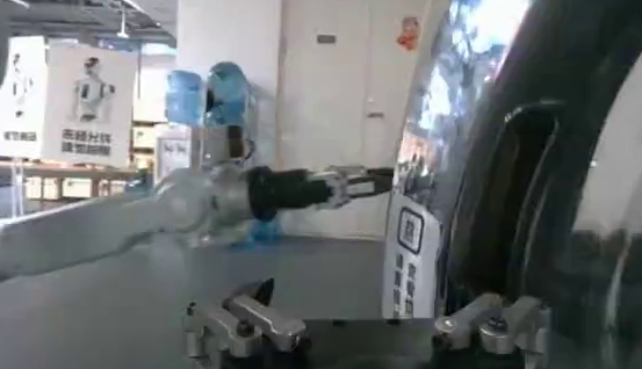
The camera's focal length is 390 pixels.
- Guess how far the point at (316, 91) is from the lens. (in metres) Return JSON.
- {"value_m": 2.595}
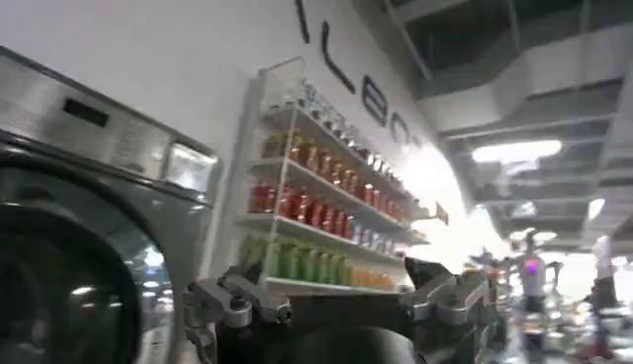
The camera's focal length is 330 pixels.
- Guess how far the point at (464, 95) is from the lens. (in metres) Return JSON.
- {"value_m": 4.765}
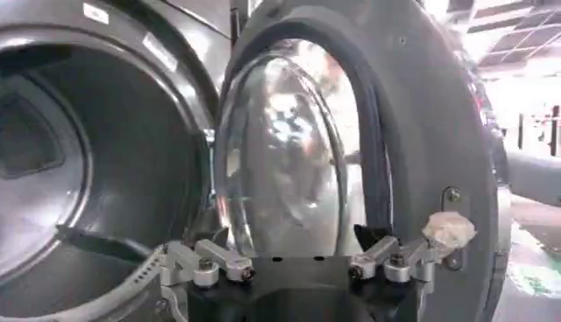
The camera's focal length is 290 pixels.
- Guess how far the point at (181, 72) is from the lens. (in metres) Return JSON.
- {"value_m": 0.554}
